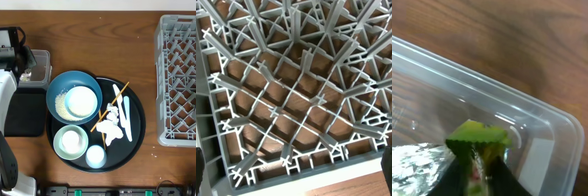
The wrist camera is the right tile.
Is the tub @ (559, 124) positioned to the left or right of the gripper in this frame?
right
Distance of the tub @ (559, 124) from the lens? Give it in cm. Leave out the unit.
16.6
